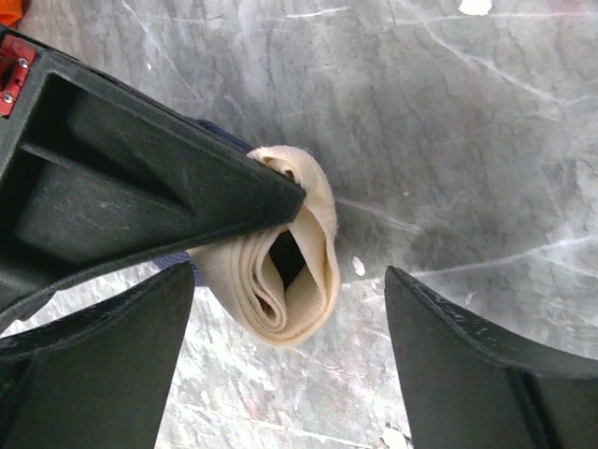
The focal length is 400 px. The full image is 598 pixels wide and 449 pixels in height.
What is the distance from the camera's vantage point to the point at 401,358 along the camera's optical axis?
0.404ft

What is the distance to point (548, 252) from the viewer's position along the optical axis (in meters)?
0.131

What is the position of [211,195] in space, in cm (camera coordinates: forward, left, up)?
(12.6, 2.7, 0.9)

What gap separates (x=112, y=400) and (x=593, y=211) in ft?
0.471

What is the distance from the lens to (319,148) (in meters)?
0.178

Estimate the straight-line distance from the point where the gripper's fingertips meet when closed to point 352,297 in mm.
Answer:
42

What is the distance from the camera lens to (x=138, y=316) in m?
0.101

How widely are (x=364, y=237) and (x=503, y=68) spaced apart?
7.9cm

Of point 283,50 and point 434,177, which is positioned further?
point 283,50

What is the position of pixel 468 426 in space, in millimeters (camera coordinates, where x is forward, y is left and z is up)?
(73, -31, -37)

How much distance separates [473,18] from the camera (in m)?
0.136

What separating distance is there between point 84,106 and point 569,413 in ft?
0.415

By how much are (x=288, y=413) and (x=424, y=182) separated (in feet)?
0.455

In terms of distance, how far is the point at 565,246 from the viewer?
128mm

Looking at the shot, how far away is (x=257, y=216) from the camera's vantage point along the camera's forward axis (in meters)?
0.130

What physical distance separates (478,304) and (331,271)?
0.057 m

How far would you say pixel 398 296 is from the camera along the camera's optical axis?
12.7 centimetres

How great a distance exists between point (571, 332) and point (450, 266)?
0.043 meters

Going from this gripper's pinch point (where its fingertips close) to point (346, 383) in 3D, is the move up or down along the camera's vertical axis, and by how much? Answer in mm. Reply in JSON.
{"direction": "down", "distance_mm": 55}

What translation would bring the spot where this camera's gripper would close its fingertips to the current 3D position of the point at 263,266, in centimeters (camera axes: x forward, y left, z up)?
(-0.8, 0.8, 0.4)

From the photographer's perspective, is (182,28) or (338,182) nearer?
(338,182)

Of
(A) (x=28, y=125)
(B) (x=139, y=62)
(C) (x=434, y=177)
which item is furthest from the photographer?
(B) (x=139, y=62)

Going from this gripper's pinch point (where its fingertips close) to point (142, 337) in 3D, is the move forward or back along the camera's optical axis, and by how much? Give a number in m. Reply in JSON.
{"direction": "back", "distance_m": 0.046}

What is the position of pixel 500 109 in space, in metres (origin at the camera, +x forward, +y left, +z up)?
(0.134, -0.068, 0.039)

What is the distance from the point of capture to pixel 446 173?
148 mm

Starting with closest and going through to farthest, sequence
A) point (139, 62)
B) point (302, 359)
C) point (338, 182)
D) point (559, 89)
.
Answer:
point (559, 89), point (338, 182), point (302, 359), point (139, 62)

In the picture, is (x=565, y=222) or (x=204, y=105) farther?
(x=204, y=105)
